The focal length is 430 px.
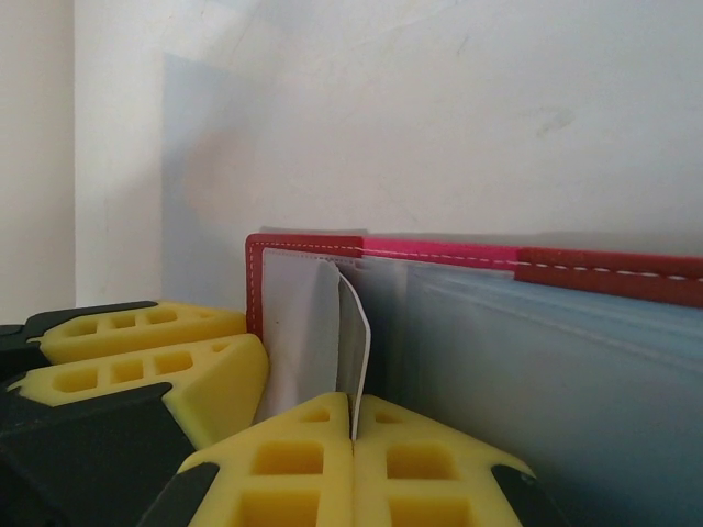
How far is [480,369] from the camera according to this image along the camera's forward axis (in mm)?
82

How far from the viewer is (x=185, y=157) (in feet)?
0.704

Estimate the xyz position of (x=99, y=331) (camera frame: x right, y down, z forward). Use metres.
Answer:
(-0.079, 0.021, 0.135)

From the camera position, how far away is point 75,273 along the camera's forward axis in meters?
0.566

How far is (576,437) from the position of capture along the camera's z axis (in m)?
0.068

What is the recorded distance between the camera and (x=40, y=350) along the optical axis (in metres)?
0.125

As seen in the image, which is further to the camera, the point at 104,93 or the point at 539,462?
the point at 104,93

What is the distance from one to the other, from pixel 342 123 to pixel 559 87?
0.195ft

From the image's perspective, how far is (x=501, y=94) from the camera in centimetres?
8.0

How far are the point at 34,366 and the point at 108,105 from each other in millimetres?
321

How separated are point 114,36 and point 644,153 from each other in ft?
1.337

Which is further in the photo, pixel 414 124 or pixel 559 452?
pixel 414 124

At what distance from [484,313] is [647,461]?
0.032 metres

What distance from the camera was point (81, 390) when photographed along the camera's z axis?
0.113m

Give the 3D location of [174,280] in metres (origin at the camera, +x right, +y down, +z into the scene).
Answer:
(-0.093, 0.009, 0.229)

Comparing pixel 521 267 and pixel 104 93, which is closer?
pixel 521 267

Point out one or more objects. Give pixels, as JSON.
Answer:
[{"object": "thin greyish clear sleeve", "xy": [349, 329]}]

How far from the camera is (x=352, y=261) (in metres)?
0.111
